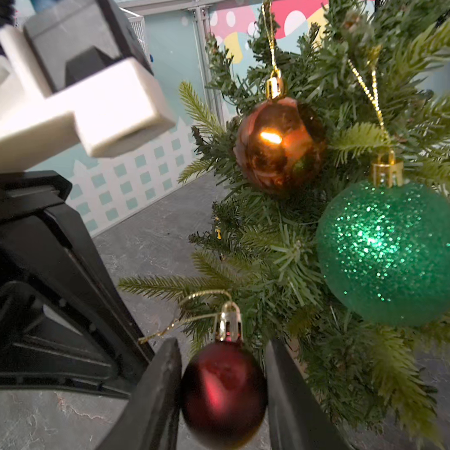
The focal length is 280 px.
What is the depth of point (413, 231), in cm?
10.1
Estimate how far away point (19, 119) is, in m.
0.097
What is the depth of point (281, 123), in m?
0.134
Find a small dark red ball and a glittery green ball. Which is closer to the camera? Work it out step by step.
Small dark red ball: at (224, 390), depth ≈ 7.7 cm
Glittery green ball: at (396, 248), depth ≈ 10.2 cm
Comparison: 7.7 < 10.2
Closer: small dark red ball
